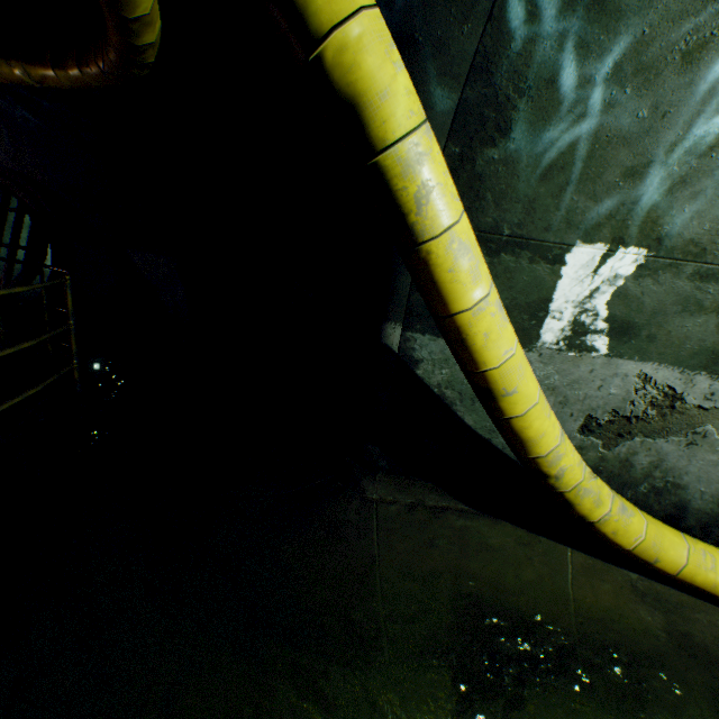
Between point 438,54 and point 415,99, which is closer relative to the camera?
point 415,99

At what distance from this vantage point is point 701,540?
3.46 m

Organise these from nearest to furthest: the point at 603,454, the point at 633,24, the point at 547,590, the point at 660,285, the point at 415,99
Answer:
the point at 415,99 → the point at 633,24 → the point at 660,285 → the point at 547,590 → the point at 603,454

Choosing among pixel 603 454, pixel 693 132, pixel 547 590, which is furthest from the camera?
pixel 603 454

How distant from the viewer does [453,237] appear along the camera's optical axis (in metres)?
1.94

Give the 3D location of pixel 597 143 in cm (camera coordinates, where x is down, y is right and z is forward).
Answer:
(-155, 170, 258)

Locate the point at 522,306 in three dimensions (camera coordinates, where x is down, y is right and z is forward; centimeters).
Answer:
(-49, 150, 331)

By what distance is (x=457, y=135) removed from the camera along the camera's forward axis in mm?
2604

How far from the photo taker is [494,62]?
88.8 inches

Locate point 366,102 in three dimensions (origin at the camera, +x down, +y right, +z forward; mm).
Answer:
(-1148, 33, 1608)

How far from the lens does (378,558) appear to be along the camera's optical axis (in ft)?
11.0

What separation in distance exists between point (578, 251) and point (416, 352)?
1619mm

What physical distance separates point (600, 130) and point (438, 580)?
12.5ft

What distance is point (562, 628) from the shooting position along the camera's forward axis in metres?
3.03

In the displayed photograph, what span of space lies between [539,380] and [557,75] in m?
2.41

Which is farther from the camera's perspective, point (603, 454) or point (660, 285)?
point (603, 454)

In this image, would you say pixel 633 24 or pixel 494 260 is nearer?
pixel 633 24

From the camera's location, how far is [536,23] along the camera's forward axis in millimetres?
2076

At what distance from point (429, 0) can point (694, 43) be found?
155 centimetres

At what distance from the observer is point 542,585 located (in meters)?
3.34

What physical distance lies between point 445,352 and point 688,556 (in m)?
2.73

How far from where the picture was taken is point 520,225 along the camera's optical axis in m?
3.02

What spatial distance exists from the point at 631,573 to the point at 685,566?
1.50 ft
